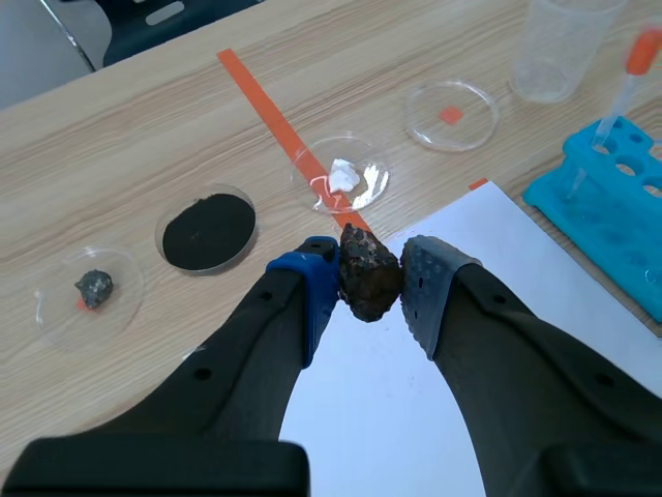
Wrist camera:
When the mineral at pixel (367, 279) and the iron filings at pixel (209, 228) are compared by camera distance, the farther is the iron filings.
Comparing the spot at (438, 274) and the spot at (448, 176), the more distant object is the spot at (448, 176).
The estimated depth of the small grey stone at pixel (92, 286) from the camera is 0.32 m.
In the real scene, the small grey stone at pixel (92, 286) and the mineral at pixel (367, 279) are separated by 0.28 m, point to point.
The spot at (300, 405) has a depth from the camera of 0.28 m.
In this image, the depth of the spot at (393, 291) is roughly 0.14 m.
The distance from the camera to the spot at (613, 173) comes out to 0.27 m.
